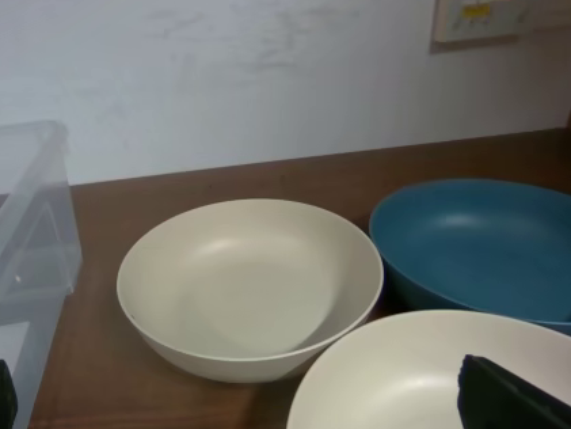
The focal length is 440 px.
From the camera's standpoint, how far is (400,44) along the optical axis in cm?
59.1

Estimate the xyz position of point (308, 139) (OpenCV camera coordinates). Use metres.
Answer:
(0.030, -0.105, 0.627)

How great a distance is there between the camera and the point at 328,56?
578 millimetres

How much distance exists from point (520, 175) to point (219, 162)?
37.7 centimetres

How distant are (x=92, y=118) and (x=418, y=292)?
0.448 metres

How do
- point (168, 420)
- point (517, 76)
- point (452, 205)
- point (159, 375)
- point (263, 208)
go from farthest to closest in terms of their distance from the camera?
point (517, 76) > point (452, 205) > point (263, 208) > point (159, 375) > point (168, 420)

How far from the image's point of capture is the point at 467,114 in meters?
0.662

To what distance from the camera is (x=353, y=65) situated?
0.591 metres

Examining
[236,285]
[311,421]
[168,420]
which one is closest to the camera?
[311,421]

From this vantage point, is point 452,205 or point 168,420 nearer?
point 168,420

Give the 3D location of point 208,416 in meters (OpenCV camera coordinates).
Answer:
(-0.050, 0.130, 0.276)

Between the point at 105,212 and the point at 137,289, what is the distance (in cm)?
21.3

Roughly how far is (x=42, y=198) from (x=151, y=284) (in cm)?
10.9

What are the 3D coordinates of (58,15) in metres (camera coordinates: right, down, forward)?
(-0.264, -0.232, 0.483)

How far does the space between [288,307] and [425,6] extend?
42.9 centimetres

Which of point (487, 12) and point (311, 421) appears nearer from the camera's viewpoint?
point (311, 421)

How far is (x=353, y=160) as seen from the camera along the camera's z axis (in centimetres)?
62.1

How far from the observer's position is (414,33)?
588mm

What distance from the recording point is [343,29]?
565mm

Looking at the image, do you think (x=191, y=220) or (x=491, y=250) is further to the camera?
(x=491, y=250)

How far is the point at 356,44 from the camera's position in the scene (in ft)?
1.896

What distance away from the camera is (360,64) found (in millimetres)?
592

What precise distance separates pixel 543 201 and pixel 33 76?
0.569 m
